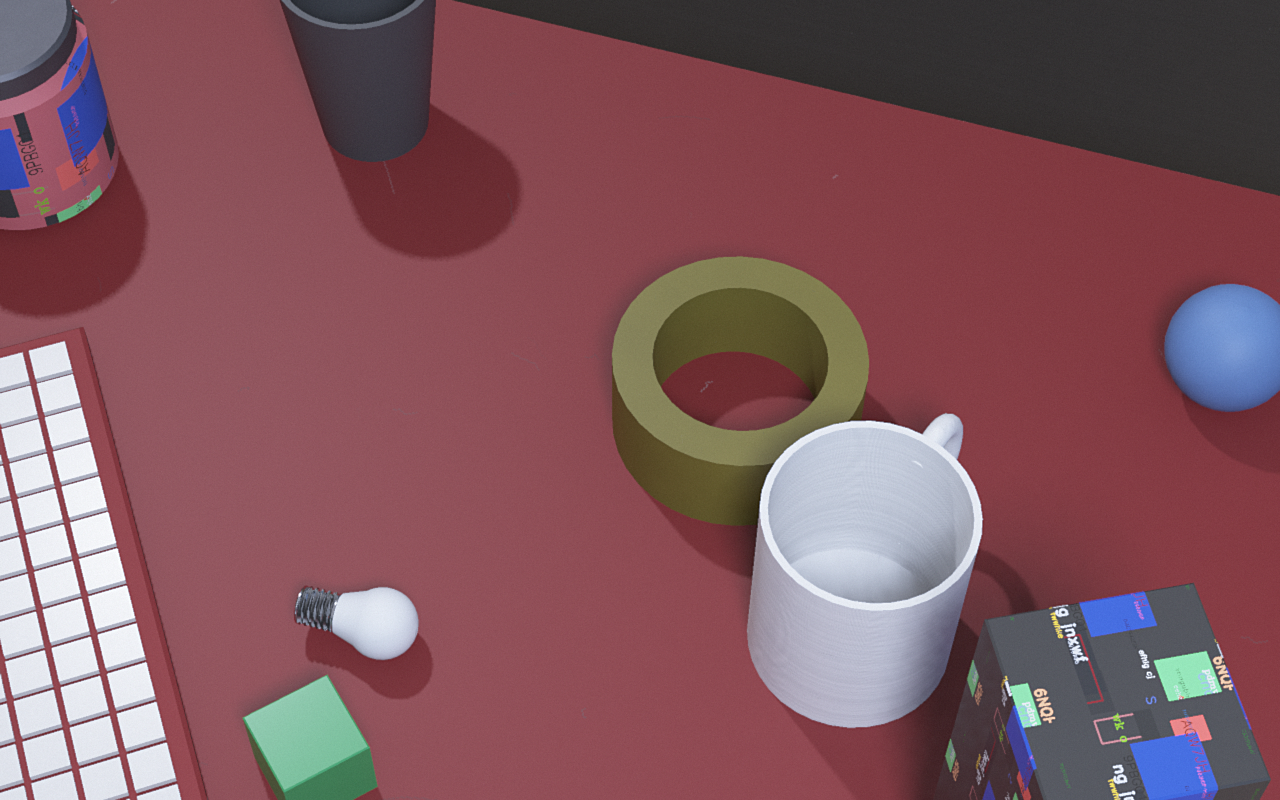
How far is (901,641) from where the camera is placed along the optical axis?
0.86 metres

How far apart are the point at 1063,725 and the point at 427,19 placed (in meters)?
0.49

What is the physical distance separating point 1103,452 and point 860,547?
124mm

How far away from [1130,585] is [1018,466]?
7.4 centimetres

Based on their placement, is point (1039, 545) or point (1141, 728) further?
point (1039, 545)

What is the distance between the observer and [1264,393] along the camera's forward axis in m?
0.97

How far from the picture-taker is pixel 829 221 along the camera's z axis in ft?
3.49

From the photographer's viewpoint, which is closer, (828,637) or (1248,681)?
(828,637)

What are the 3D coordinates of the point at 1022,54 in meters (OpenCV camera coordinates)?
(0.249, -0.225, 1.448)

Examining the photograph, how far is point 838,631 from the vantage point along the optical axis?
0.85m

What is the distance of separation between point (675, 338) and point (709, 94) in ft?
0.56

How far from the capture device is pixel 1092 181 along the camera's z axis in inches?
42.55

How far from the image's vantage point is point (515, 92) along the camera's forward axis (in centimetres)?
111.0

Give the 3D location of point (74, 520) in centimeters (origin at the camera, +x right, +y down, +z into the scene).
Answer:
(-24.1, 5.1, 95.0)

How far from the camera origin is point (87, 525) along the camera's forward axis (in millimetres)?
945

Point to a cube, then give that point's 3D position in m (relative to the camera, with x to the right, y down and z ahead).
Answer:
[311,746], at (-0.128, 0.135, 0.866)

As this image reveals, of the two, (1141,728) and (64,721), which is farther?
(64,721)

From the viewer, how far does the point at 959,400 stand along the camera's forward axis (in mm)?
1007
